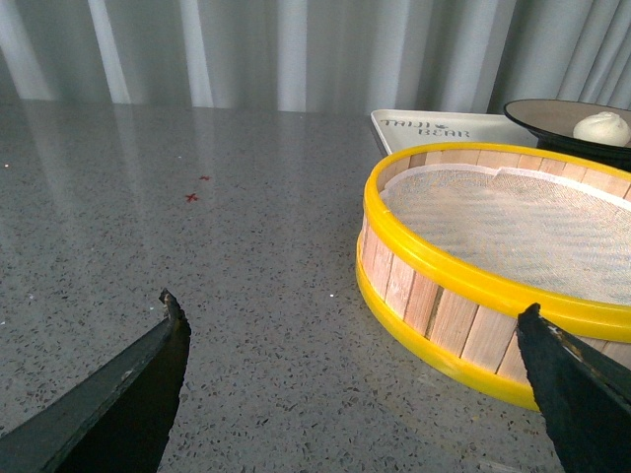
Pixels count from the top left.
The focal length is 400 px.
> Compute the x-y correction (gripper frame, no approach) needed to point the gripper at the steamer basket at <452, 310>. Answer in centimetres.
You'd move 5.9 cm to the right and 5.7 cm down.
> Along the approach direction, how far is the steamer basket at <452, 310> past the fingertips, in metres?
Roughly 0.074 m ahead of the tips.
